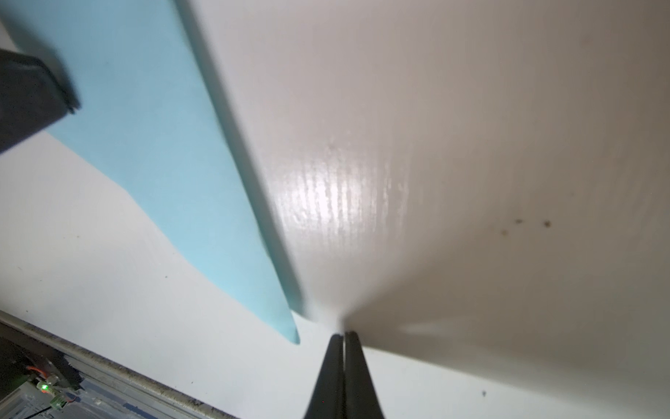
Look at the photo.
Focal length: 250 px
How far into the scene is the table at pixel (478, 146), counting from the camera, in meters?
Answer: Looks like 0.055 meters.
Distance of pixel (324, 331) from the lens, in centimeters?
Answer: Pixel (324, 331) sits about 9.9 centimeters away.
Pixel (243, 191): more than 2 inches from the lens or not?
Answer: Yep
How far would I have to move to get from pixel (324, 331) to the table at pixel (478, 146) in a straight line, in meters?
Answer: Close to 0.082 meters.
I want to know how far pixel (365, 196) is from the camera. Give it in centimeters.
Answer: Maybe 6.8 centimeters.
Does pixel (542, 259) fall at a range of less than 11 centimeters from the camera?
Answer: Yep
